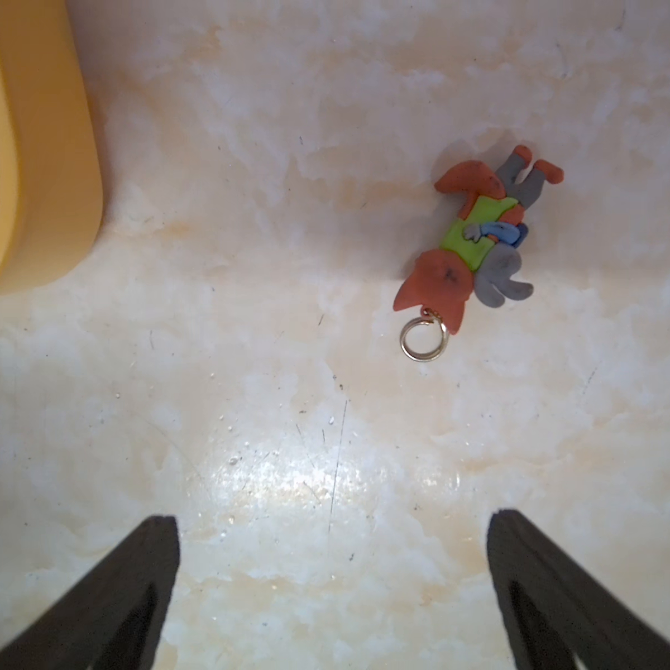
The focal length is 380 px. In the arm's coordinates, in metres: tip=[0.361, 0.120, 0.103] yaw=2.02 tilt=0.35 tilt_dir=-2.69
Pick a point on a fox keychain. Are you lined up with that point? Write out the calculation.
Fox keychain: pixel (475, 261)
Where the gripper would land: (329, 413)
Gap right in the picture ≈ 0.060 m
Gap up in the picture ≈ 0.070 m
Picture right, in the arm's axes = (cos(yaw), sin(yaw)) = (cos(2.02), sin(2.02)) = (-0.434, 0.901)
Picture up, in the arm's axes = (-sin(yaw), cos(yaw)) = (-0.901, -0.434)
Move = gap right * picture right + gap up * picture up = 0.060 * (-0.434, 0.901) + 0.070 * (-0.901, -0.434) = (-0.089, 0.024) m
New position = tip + move = (0.361, 0.120) + (-0.089, 0.024) = (0.272, 0.144) m
Length of the move = sqrt((-0.089)^2 + 0.024^2) = 0.092 m
Lined up (within 0.02 m)? 0.092 >= 0.02, so no
